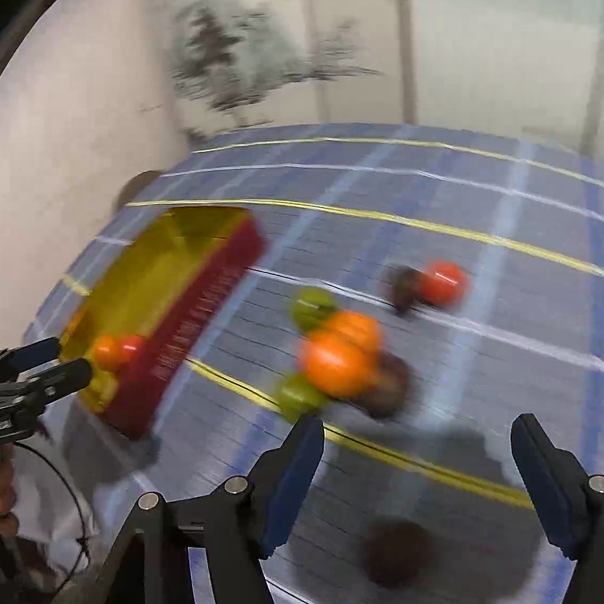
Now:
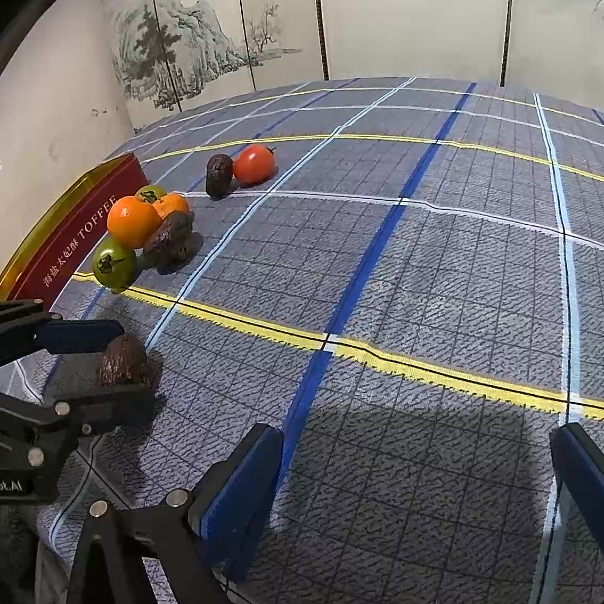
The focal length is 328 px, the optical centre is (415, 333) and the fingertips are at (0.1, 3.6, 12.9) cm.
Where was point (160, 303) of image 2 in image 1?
[402, 465]
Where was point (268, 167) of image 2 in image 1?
[456, 288]
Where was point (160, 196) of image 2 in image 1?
[341, 313]
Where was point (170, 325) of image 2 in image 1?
[429, 495]
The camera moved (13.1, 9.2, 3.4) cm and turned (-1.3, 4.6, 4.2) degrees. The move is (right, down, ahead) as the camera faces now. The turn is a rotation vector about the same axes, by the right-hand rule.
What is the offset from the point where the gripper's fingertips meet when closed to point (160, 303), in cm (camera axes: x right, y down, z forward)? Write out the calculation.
Match in image 1: (402, 465)
Lens distortion: too large to triangulate
Estimated depth ≈ 15.3 cm
Right of the camera ≈ -15.4 cm
Down from the camera ≈ -1.8 cm
From the fingertips = (right, down, depth) - fingertips = (-15.4, -1.8, 15.3) - (0.1, 3.6, 12.9) = (-15.5, -5.4, 2.4) cm
If I closed now, would that point be between the fingertips? no
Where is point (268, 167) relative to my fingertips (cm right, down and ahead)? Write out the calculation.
Match in image 1: (456, 288)
Lens distortion: too large to triangulate
Estimated depth ≈ 21.4 cm
Right of the camera ≈ -11.5 cm
Down from the camera ≈ -13.0 cm
From the fingertips = (right, down, depth) - fingertips = (-11.5, -13.0, 21.4) - (0.1, 3.6, 12.9) = (-11.6, -16.6, 8.5) cm
If I closed now, would that point be between the fingertips? no
